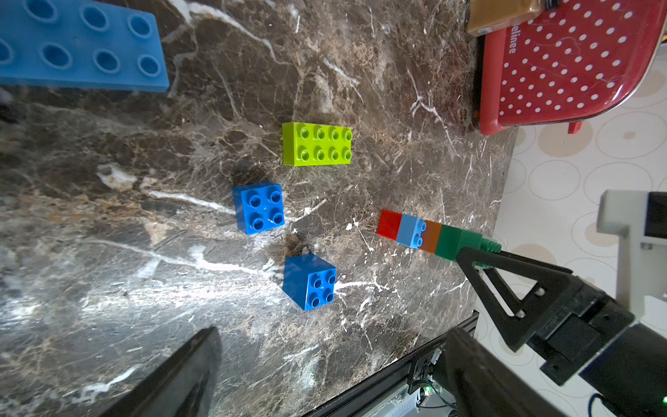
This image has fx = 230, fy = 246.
Left or right: which way must the jaws travel to line up with the blue oblong brick @ column 79, row 43?
Answer: left
Along the gripper's pointing direction, would the blue oblong brick @ column 79, row 43 lie beyond a 2.5 centimetres advance? (yes/no)
Answer: yes
In the wrist-mounted camera's picture, how far above or below the tool's aim does the blue oblong brick @ column 79, row 43 appear? I need it in centimetres. No need to be exact. Say it as you would aloud.
Answer: up: ten centimetres
